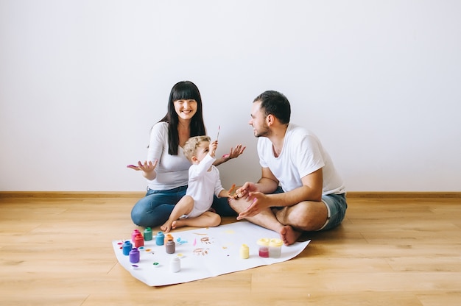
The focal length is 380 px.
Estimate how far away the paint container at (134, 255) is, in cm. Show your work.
Edge pixels: (134, 247), (134, 263)
True size ≈ 6.7 cm
Apparent size = 263 - 247 = 16 px
Depth = focal length * true size / apparent size = 380 * 6.7 / 16 = 159.1 cm
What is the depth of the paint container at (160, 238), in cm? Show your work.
Edge pixels: (160, 231), (160, 245)
True size ≈ 6.7 cm
Apparent size = 245 - 231 = 14 px
Depth = focal length * true size / apparent size = 380 * 6.7 / 14 = 181.9 cm
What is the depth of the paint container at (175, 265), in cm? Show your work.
Edge pixels: (175, 256), (176, 272)
True size ≈ 6.4 cm
Apparent size = sqrt((176 - 175)^2 + (272 - 256)^2) = 16 px
Depth = focal length * true size / apparent size = 380 * 6.4 / 16 = 152.0 cm
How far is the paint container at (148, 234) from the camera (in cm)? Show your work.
Edge pixels: (148, 227), (148, 240)
True size ≈ 6.7 cm
Apparent size = 240 - 227 = 13 px
Depth = focal length * true size / apparent size = 380 * 6.7 / 13 = 195.8 cm
